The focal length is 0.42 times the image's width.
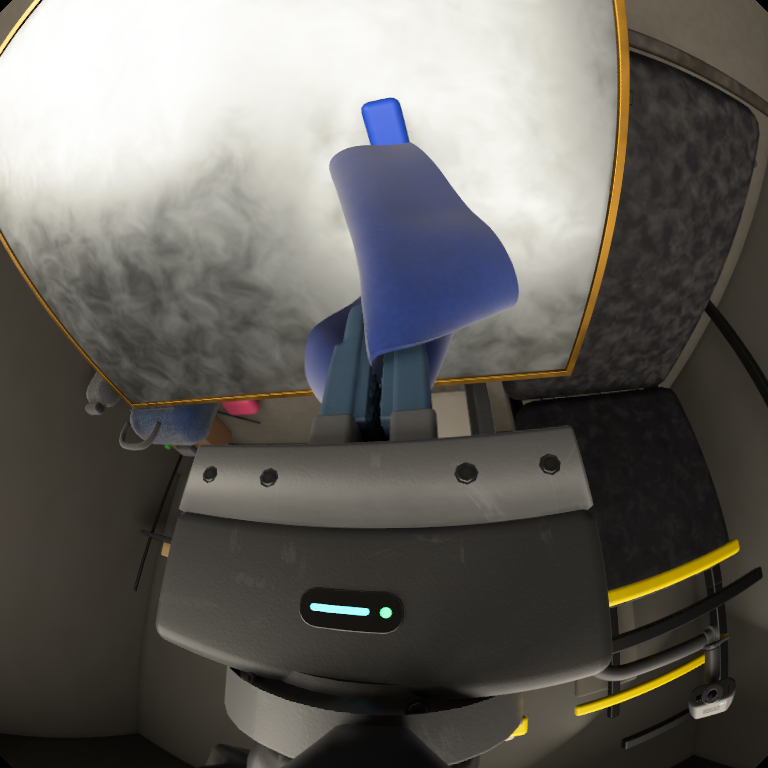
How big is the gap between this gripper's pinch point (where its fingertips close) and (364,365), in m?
0.038

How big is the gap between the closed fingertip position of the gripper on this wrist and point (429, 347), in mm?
32

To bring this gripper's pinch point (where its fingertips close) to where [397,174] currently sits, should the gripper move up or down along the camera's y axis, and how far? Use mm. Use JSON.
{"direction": "up", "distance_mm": 68}

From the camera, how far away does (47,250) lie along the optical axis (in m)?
0.274

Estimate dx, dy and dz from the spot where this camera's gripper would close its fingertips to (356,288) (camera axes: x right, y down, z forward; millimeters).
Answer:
(-34, -93, 234)

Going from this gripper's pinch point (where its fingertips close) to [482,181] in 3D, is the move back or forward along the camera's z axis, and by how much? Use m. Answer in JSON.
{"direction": "forward", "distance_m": 0.127}

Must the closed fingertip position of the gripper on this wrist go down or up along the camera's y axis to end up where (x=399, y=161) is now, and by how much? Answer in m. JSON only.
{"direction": "up", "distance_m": 0.081}

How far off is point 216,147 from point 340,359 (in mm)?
299

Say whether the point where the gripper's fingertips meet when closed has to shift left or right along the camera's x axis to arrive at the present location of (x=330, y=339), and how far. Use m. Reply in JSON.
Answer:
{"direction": "left", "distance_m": 0.031}

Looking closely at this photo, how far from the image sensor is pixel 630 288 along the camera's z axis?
0.634 metres

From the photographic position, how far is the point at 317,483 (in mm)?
65

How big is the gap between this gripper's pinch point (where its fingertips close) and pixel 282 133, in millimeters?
250

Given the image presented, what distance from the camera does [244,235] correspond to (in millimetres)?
307

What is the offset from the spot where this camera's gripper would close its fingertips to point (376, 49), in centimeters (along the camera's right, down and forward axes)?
(-0.8, -25.7, 3.3)

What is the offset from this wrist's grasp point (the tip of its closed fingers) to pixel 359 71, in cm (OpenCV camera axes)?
(-2.3, -24.4, 5.0)

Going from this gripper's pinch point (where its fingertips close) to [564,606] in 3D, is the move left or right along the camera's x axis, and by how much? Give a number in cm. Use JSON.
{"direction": "right", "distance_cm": 2.9}

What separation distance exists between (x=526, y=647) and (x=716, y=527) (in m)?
1.158

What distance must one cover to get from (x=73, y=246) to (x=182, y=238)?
8.53 inches

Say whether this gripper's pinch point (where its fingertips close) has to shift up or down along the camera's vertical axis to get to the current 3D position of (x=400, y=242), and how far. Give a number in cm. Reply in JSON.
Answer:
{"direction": "up", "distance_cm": 2.6}

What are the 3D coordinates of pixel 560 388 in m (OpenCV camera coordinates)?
(0.582, 0.015, 0.954)
